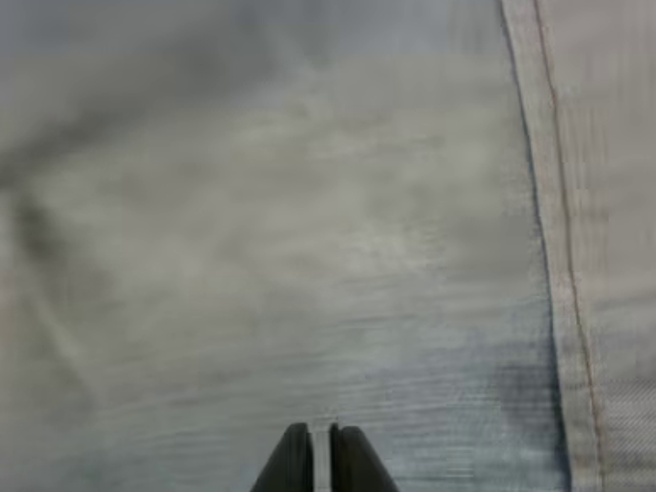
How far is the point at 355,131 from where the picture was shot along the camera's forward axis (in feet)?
0.403

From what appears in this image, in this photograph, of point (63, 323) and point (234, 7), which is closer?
point (234, 7)

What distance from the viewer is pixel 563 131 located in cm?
11.1

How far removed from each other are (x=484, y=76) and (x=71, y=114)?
0.103m

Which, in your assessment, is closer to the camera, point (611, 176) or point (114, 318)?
point (611, 176)

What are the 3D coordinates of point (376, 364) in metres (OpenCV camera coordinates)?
(0.012, 0.030, 0.137)

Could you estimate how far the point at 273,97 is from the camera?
0.126 meters

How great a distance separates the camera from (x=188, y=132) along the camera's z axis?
5.31 inches

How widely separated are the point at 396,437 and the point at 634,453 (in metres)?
0.056

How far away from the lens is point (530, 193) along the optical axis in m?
0.116

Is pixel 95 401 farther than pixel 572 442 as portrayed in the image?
Yes

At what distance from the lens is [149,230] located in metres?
0.146

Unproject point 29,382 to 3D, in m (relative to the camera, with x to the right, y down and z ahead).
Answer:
(-0.095, 0.044, 0.174)

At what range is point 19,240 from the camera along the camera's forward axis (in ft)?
0.523

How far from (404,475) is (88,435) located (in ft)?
0.329

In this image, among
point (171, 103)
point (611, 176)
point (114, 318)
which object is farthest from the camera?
point (114, 318)

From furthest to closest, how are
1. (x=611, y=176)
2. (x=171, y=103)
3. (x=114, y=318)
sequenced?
(x=114, y=318) > (x=171, y=103) > (x=611, y=176)

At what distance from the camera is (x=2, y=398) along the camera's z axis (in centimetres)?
18.0

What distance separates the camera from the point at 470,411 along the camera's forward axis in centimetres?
13.4

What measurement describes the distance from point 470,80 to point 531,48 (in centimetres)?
1.3

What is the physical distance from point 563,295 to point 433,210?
3.4cm

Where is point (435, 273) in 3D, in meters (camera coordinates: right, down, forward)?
(0.025, 0.006, 0.127)
